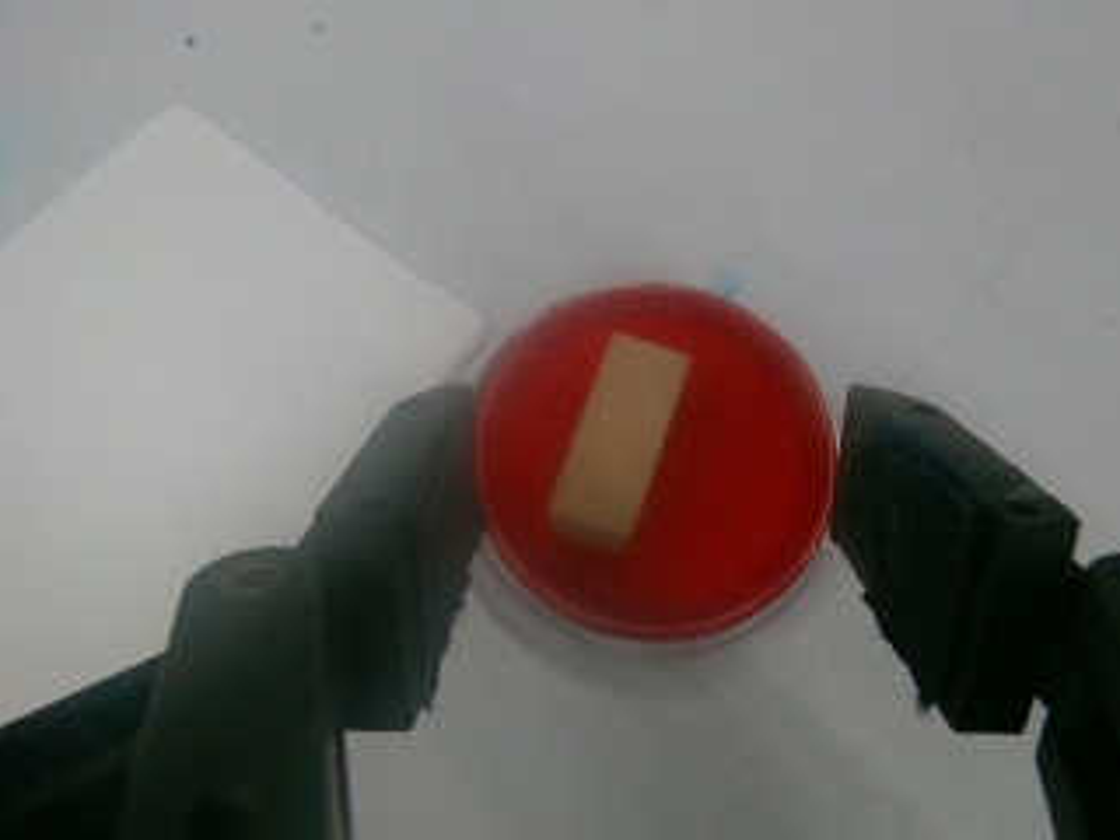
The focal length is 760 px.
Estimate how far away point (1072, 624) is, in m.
0.070
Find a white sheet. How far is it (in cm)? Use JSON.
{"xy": [103, 383], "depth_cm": 17.2}
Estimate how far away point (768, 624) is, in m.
0.160
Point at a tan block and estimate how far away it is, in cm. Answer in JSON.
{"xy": [617, 439], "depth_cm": 13.3}
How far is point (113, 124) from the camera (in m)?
0.194
